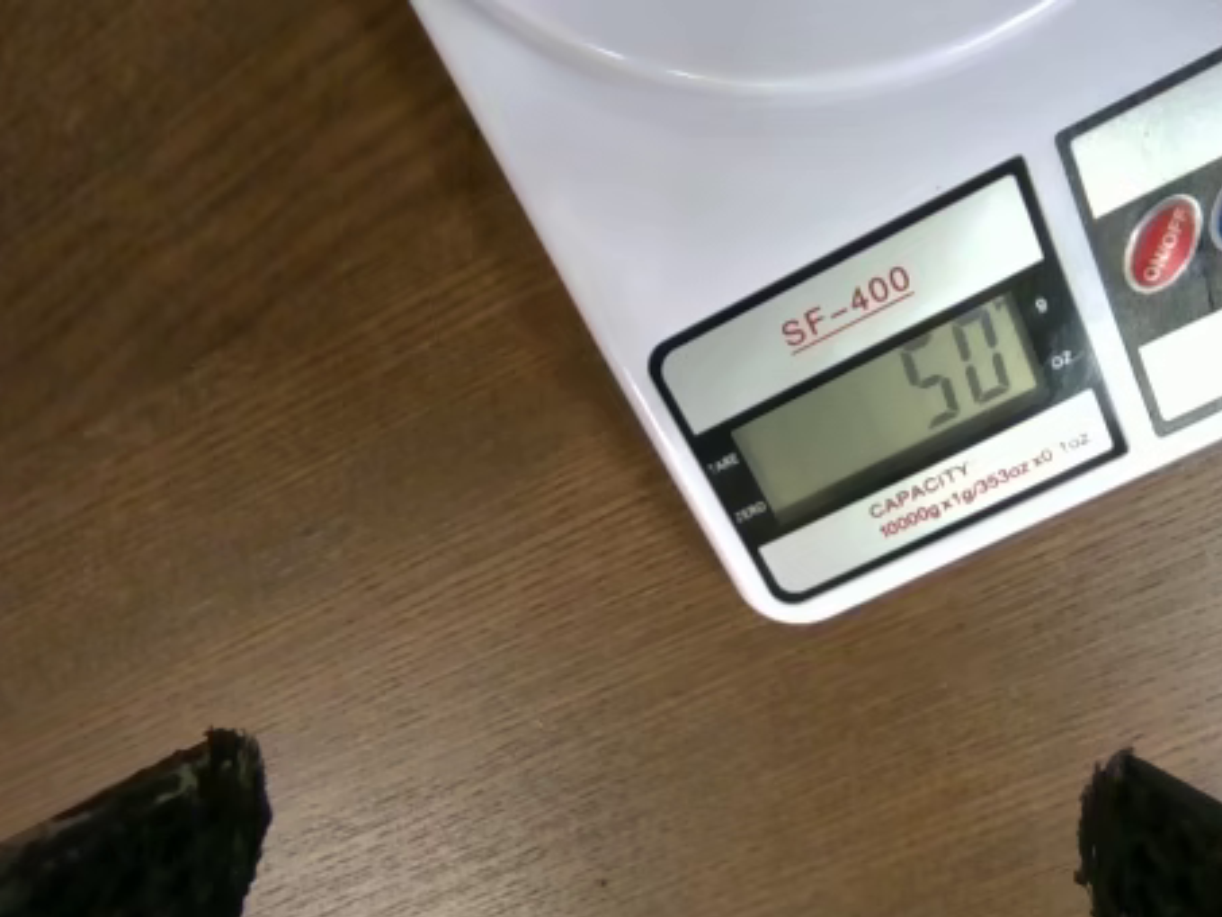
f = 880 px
- the red button real-world length (cm): 1.6
